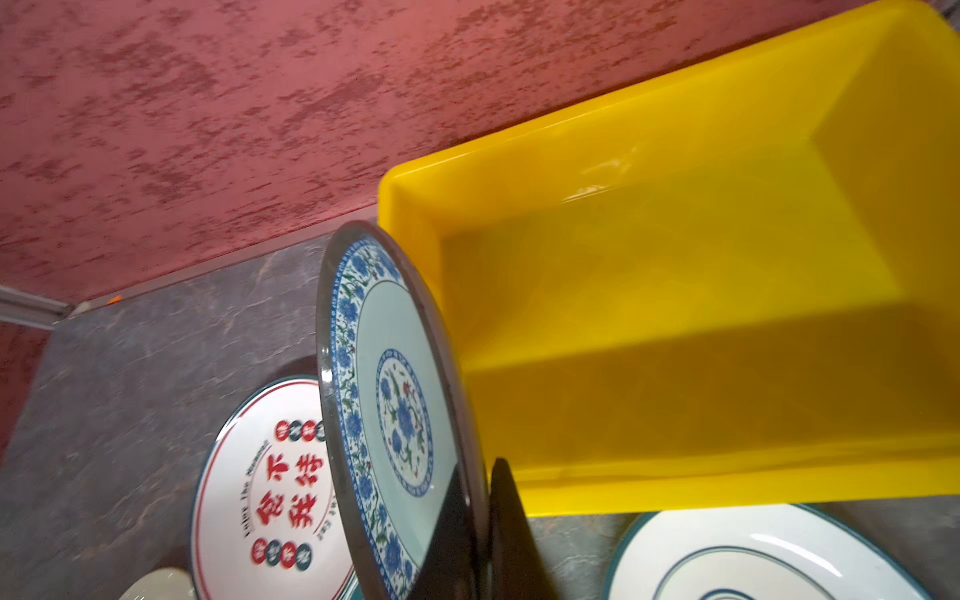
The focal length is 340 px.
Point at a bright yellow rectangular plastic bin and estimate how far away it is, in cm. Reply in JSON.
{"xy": [675, 311], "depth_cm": 26.5}
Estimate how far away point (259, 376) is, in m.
0.381
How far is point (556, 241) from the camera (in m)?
0.316
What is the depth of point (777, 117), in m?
0.258
